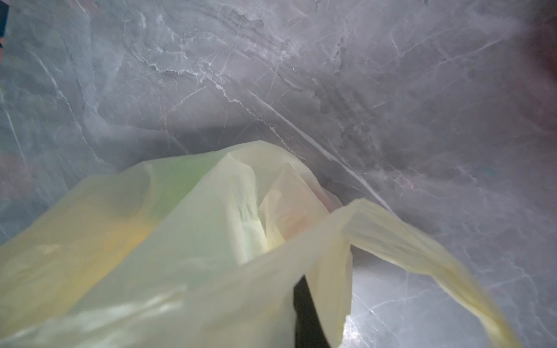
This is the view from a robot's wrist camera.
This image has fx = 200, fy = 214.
In this photo, of pixel (451, 160) and pixel (143, 74), the more distant one is pixel (143, 74).
The distance from the camera to pixel (245, 99) is 233 millimetres.
Pixel (513, 266) appears at a camera distance of 158 millimetres.
As far as I can tell, pixel (428, 303) is 171 millimetres from the camera.
Along the camera's viewing axis, pixel (450, 227) is 171 millimetres out.
From the viewpoint of this photo, pixel (287, 287) is 77 millimetres away.
